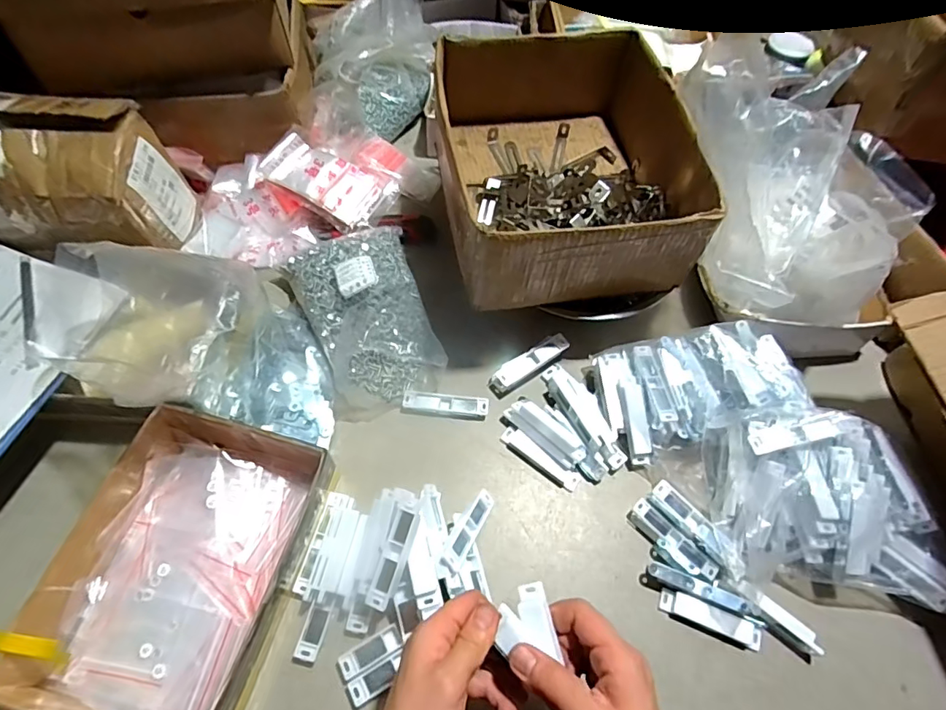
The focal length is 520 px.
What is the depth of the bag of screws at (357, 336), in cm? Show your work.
Edges: (336, 237), (398, 407)
Real span ≈ 20.9 cm
Span in pixels = √((398 − 336)² + (407 − 237)²) = 181 px
Depth = focal length × real span ÷ span in pixels = 520 × 20.9 ÷ 181 = 60.0 cm
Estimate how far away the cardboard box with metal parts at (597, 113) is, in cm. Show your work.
Edges: (441, 176), (714, 178)
Real span ≈ 31.3 cm
Span in pixels = √((714 − 441)² + (178 − 176)²) = 273 px
Depth = focal length × real span ÷ span in pixels = 520 × 31.3 ÷ 273 = 59.6 cm
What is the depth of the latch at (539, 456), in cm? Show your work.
Edges: (503, 432), (577, 486)
Real span ≈ 9.8 cm
Span in pixels = √((577 − 503)² + (486 − 432)²) = 92 px
Depth = focal length × real span ÷ span in pixels = 520 × 9.8 ÷ 92 = 55.4 cm
